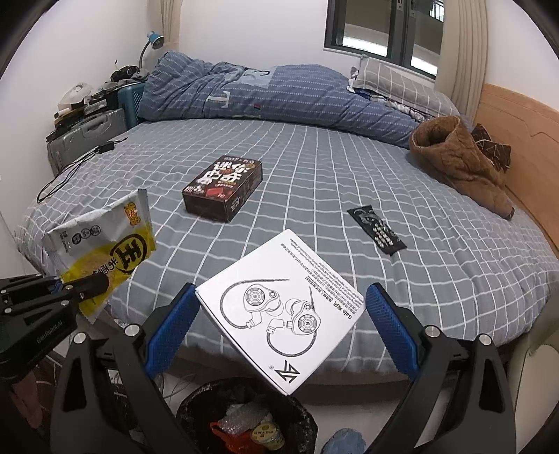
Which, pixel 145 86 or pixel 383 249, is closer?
pixel 383 249

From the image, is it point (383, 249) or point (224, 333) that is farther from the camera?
point (383, 249)

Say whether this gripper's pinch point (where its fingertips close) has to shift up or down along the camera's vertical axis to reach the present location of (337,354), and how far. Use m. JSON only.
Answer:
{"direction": "down", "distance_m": 0.109}

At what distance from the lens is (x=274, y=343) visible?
0.091m

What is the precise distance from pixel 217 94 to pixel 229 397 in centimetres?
116.9

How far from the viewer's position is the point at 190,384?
504 millimetres

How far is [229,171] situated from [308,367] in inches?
14.06

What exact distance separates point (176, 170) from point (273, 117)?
0.624m

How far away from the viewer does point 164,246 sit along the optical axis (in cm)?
27.9

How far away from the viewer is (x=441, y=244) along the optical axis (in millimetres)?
339

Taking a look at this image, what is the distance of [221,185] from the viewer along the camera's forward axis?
343 millimetres

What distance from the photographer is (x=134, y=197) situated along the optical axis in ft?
0.497

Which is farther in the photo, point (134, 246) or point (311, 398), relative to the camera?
point (311, 398)

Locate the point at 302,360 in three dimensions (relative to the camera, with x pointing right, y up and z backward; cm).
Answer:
(0.8, -6.2, -8.7)

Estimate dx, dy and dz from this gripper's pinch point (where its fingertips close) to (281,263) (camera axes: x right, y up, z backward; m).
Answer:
(-0.003, 0.017, 0.011)

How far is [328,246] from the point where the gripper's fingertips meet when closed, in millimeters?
189

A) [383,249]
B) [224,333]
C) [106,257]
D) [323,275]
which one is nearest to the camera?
[224,333]

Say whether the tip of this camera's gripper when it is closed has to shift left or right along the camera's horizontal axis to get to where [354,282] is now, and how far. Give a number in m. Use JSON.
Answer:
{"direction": "right", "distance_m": 0.087}

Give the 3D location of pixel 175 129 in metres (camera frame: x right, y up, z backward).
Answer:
(-0.481, 0.433, -0.795)

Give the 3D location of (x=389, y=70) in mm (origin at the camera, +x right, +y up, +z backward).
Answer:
(581, 877, -856)

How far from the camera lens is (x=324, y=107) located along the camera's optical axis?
33.14 inches

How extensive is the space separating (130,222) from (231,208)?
19.2cm

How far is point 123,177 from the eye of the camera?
1.398ft

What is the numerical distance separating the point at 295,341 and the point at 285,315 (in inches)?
0.55

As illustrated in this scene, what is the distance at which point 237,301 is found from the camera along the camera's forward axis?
0.330ft

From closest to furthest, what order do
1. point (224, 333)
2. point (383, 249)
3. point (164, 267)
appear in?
1. point (224, 333)
2. point (164, 267)
3. point (383, 249)
